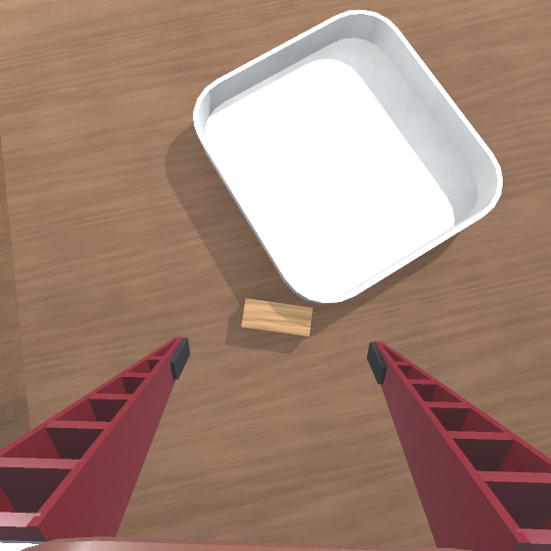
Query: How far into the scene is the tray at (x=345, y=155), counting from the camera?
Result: 25.4 cm
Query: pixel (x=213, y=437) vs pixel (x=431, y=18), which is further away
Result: pixel (x=431, y=18)
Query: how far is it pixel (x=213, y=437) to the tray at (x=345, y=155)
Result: 28.2 cm
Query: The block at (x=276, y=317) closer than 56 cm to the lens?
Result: yes
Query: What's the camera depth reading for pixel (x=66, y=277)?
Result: 24.4 cm
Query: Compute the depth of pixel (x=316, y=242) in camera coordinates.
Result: 24.3 cm
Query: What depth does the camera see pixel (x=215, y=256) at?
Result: 24.5 cm
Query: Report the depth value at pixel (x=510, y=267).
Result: 24.2 cm
